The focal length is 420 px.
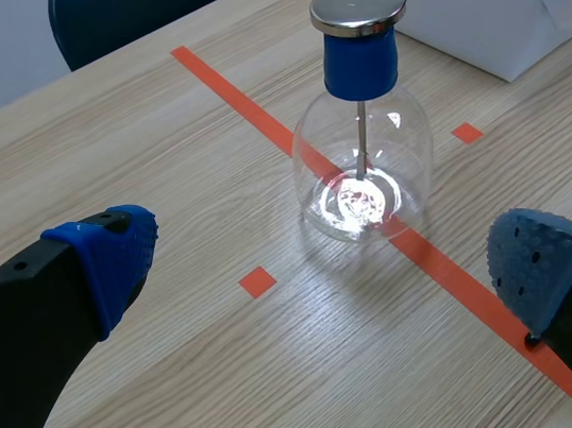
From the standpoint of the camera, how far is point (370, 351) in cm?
25.3

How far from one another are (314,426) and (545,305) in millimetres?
179

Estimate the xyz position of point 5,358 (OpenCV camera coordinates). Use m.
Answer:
(-0.046, 0.024, 0.067)

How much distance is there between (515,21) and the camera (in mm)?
346

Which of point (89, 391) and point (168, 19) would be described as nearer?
point (89, 391)

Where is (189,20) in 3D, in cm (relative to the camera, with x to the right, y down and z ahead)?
(-12.3, -24.8, 54.0)

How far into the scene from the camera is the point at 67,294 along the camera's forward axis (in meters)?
0.081

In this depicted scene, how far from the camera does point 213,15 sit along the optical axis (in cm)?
53.9

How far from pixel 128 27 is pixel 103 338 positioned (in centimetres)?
53.7

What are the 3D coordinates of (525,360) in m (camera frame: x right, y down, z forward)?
(0.138, 0.085, 0.237)

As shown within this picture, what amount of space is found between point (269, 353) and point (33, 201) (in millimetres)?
268

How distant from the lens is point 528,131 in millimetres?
345

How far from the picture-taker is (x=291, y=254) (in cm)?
30.4

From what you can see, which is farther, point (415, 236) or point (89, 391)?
point (415, 236)

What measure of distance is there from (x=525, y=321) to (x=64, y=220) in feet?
1.182

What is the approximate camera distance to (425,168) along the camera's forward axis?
25.8 cm

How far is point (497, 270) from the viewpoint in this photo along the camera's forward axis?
0.105m

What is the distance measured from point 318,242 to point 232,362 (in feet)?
0.341

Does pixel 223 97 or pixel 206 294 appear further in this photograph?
pixel 223 97

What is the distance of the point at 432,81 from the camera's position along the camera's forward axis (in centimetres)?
40.0

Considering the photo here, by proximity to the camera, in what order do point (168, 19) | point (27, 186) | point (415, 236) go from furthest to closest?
1. point (168, 19)
2. point (27, 186)
3. point (415, 236)

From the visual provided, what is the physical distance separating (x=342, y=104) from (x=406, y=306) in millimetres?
133

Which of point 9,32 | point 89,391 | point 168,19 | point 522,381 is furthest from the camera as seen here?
point 9,32
